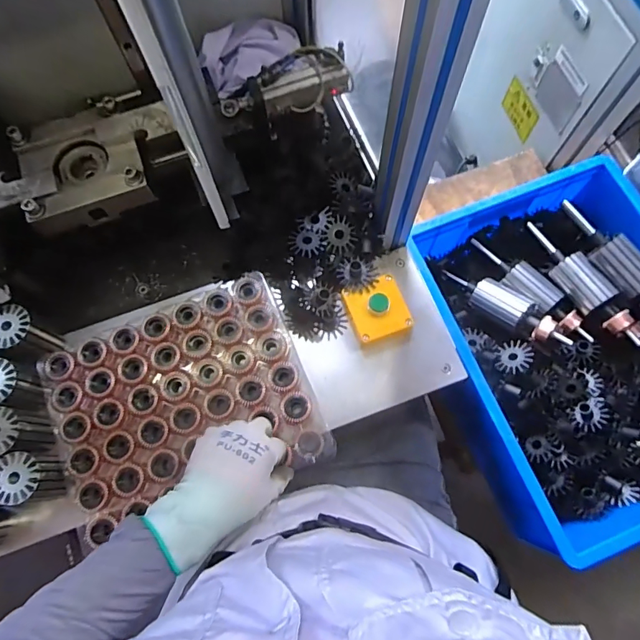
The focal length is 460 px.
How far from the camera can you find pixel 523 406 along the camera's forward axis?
0.640 metres

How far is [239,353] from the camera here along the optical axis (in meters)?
0.579

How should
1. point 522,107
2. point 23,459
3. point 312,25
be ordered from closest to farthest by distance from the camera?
point 23,459 < point 312,25 < point 522,107

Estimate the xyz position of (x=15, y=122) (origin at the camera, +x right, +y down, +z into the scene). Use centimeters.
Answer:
(-48.7, -31.5, 73.9)

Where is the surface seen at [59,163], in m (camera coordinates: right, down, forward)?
(-0.326, -0.196, 0.578)

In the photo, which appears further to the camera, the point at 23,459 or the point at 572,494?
the point at 572,494

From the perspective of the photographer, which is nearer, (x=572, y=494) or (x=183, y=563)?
(x=183, y=563)

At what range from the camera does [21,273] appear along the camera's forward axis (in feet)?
1.912

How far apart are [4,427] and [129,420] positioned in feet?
0.426

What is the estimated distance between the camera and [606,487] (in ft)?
2.074

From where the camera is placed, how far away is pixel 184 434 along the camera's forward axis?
0.550 m

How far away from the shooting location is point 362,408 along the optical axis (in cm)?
57.9

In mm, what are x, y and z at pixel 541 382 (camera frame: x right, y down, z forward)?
(300, 85, 627)

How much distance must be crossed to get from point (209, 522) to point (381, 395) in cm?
26.1

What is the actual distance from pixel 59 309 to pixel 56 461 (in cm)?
21.1

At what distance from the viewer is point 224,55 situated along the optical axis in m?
0.677

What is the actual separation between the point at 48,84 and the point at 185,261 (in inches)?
15.35

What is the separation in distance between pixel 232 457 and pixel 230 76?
54.9 cm

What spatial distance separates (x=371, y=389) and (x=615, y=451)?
1.151 feet

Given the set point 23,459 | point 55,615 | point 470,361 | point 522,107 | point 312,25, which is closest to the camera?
point 55,615

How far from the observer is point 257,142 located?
0.644 metres

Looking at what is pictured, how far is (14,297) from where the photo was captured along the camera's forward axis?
1.894 ft

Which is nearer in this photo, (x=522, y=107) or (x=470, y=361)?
(x=470, y=361)
